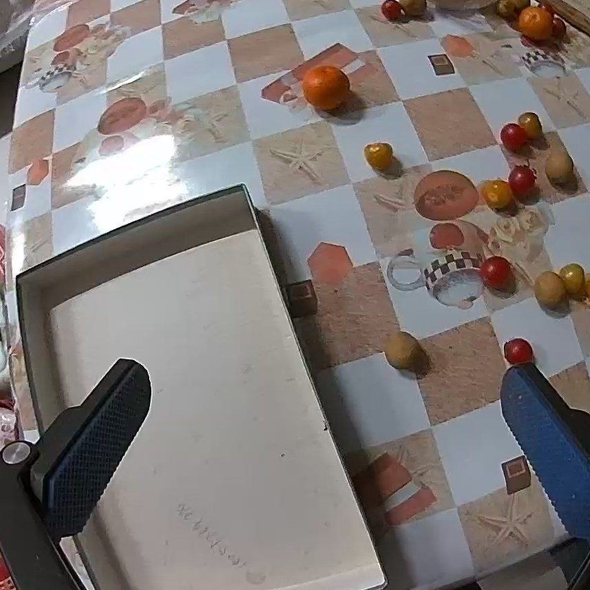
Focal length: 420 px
Q1. Is the orange at (324, 84) more than 5cm wide, edge to edge? True or false?
A1. false

Q2. From where this photo was taken, how far away is the orange at (324, 84)?
A2. 32.0cm

